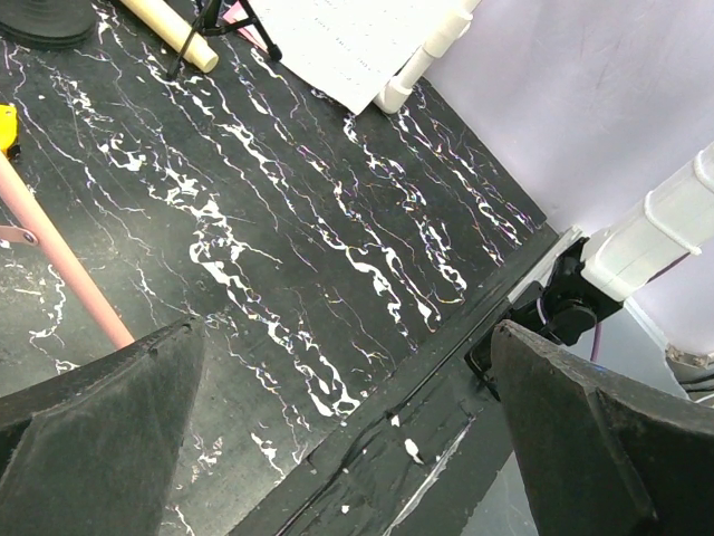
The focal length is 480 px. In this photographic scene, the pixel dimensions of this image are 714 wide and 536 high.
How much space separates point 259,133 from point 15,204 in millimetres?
339

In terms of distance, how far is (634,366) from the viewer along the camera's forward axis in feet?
2.301

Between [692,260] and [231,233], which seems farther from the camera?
[692,260]

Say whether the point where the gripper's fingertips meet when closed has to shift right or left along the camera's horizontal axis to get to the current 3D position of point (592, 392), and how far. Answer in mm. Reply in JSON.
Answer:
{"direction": "right", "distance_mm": 47}

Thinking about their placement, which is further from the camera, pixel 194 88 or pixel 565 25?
pixel 565 25

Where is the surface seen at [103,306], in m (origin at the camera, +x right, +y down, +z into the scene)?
(-0.167, 0.025, 0.314)

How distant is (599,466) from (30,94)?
0.539m

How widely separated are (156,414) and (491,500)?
449 mm

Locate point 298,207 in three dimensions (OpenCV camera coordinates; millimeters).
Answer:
(-65, -68, 540)

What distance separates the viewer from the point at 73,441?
8.0 centimetres

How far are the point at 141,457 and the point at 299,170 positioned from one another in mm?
487

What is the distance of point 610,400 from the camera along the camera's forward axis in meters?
0.084

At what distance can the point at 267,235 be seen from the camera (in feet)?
1.642

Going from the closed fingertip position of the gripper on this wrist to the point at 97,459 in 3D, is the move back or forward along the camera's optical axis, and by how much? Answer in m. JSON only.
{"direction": "back", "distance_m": 0.061}

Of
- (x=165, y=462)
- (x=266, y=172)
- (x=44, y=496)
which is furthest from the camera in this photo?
(x=266, y=172)

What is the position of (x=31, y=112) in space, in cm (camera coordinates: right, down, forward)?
(-30.0, -14.3, 43.8)

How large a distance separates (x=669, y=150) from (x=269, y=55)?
561 millimetres

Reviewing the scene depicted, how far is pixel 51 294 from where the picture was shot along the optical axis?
1.224 ft

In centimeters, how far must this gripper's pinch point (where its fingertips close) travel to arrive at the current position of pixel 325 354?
32.5

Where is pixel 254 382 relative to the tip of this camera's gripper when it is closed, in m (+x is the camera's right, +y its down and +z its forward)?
(-0.086, 0.080, 0.270)

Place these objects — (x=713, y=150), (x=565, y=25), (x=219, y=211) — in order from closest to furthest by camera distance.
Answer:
(x=713, y=150)
(x=219, y=211)
(x=565, y=25)

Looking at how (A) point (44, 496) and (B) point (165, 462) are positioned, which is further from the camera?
(B) point (165, 462)

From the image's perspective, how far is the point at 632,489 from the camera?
0.076 metres

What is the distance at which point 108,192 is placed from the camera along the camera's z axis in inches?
17.24

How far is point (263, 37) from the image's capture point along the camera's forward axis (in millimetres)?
608

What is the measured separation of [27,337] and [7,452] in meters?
0.347

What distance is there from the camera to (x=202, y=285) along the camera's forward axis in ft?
1.440
